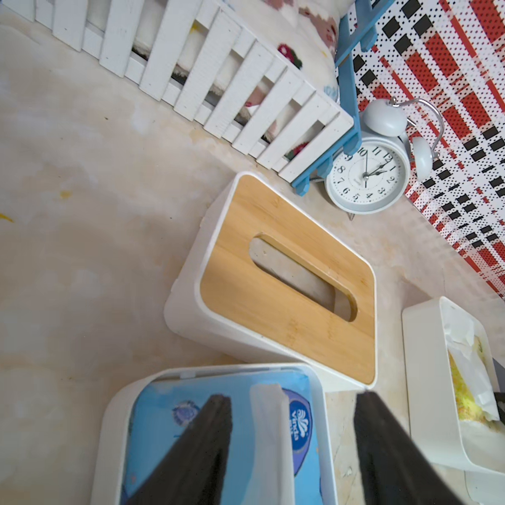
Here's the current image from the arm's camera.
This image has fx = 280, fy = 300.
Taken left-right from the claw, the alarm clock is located 0.10m right.
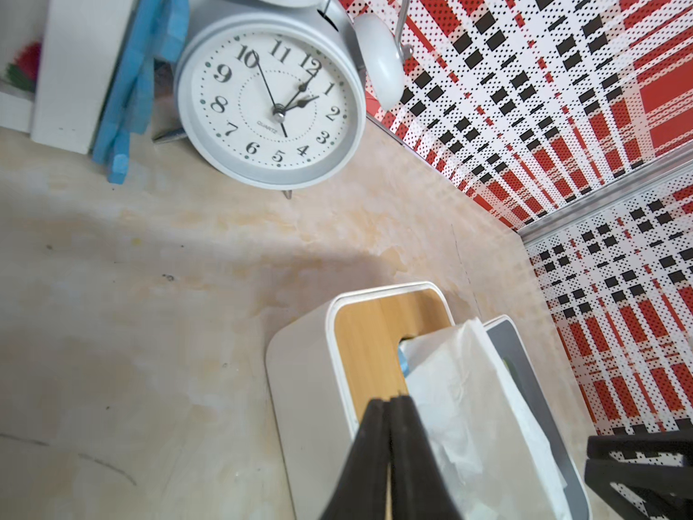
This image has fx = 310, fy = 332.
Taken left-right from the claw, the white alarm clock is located 0.06m left.
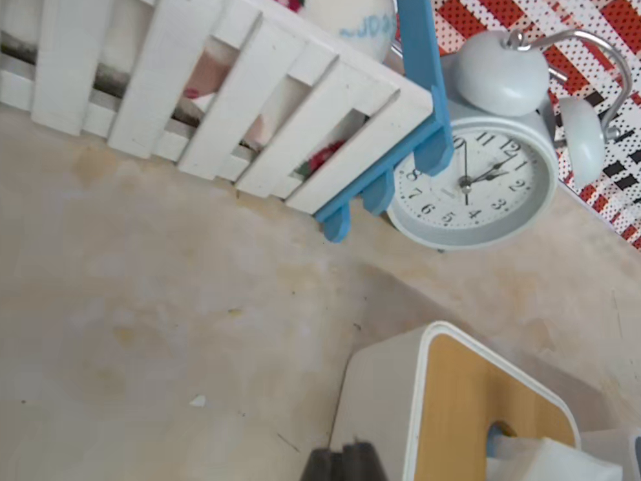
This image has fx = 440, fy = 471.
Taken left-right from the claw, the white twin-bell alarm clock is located 0.09m right.
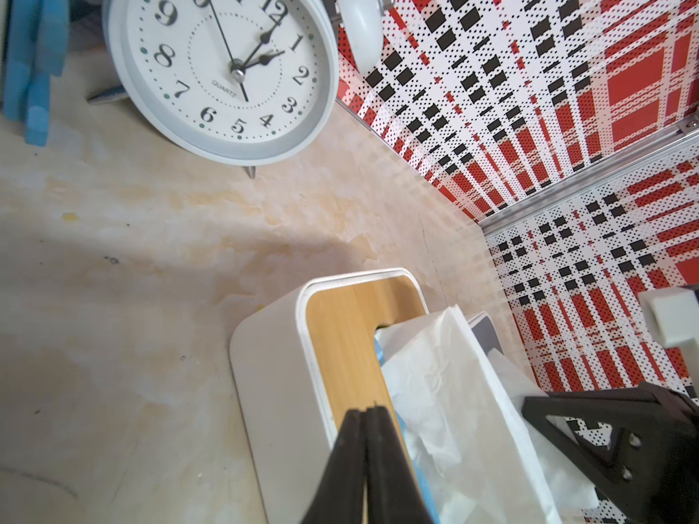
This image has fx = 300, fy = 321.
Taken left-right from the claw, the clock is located 0.07m left.
